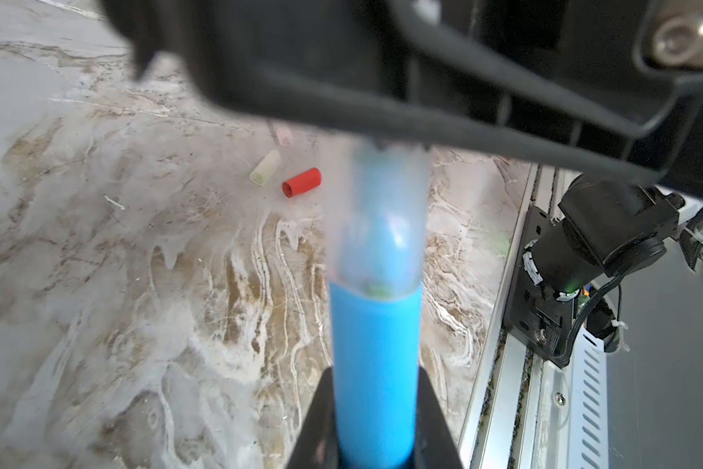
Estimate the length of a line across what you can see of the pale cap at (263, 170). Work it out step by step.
Real size ≈ 4.2 cm
Edge pixels: (253, 183), (279, 152)
Size in pixels = sqrt((279 - 253)^2 + (183 - 152)^2) = 40 px
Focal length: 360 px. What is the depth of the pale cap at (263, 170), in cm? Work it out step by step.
Depth = focal length * real size / size in pixels = 360 * 4.2 / 40 = 37.8 cm
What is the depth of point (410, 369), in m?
0.064
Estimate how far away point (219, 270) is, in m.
0.274
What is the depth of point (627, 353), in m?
0.405
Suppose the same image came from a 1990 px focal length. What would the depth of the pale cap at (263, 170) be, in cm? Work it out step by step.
Depth = focal length * real size / size in pixels = 1990 * 4.2 / 40 = 208.9 cm
